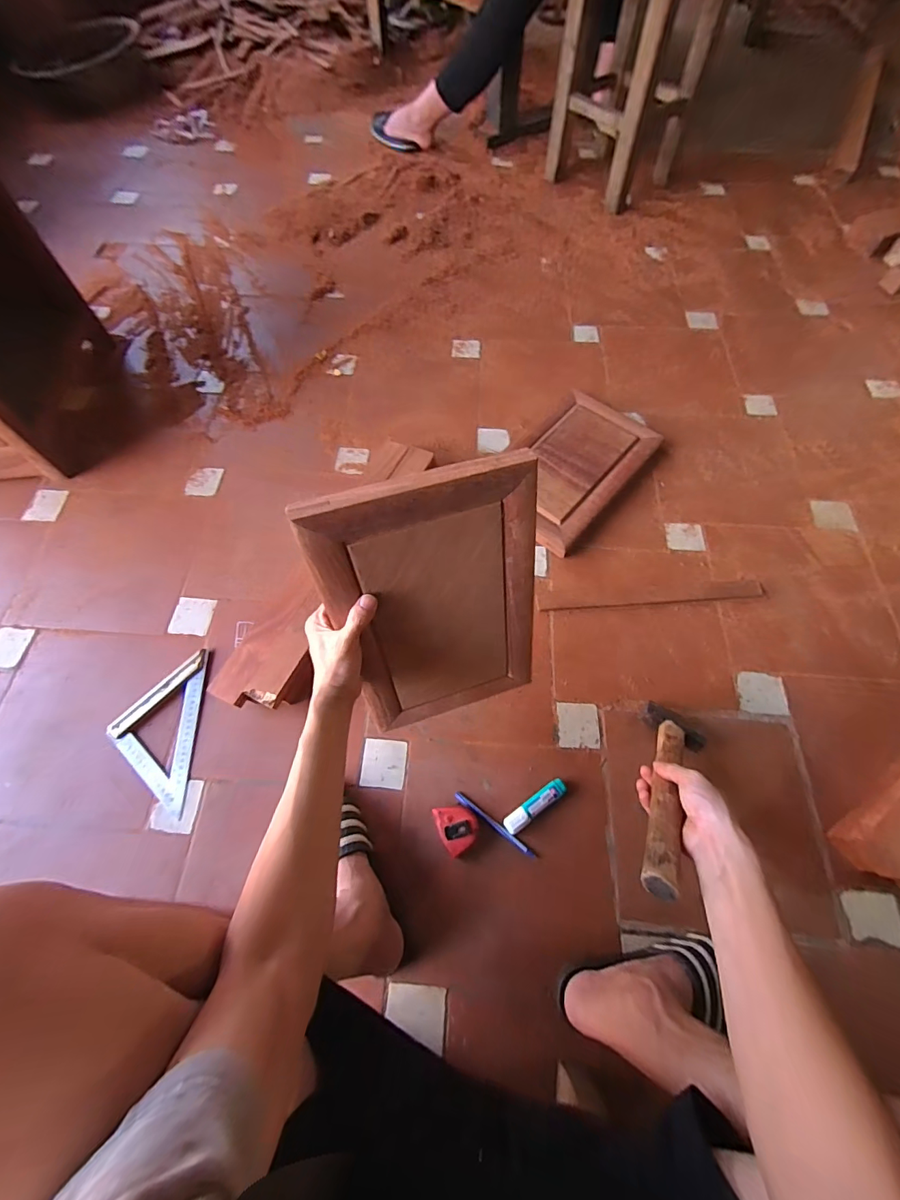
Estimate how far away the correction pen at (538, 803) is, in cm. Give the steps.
Edges: (506, 830), (565, 782)
Actual size across the line of sight ≈ 11.0 cm
Apparent size = √((565 - 506)² + (830 - 782)²) = 76 px
Focal length ≈ 450 px
Distance from the camera = focal length · actual size / apparent size = 450 · 11.0 / 76 = 65.1 cm
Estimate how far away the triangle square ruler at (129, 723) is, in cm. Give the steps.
Edges: (205, 648), (177, 820)
Actual size across the line of sight ≈ 27.1 cm
Apparent size = √((205 - 177)² + (820 - 648)²) = 174 px
Distance from the camera = focal length · actual size / apparent size = 450 · 27.1 / 174 = 70.1 cm
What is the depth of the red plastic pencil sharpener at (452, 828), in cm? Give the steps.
Edges: (455, 805), (455, 859)
Actual size across the line of sight ≈ 7.7 cm
Apparent size = 859 - 805 = 54 px
Distance from the camera = focal length · actual size / apparent size = 450 · 7.7 / 54 = 64.2 cm
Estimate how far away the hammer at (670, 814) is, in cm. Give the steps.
Edges: (672, 712), (666, 901)
Actual size across the line of sight ≈ 23.7 cm
Apparent size = √((672 - 666)² + (901 - 712)²) = 189 px
Distance from the camera = focal length · actual size / apparent size = 450 · 23.7 / 189 = 56.4 cm
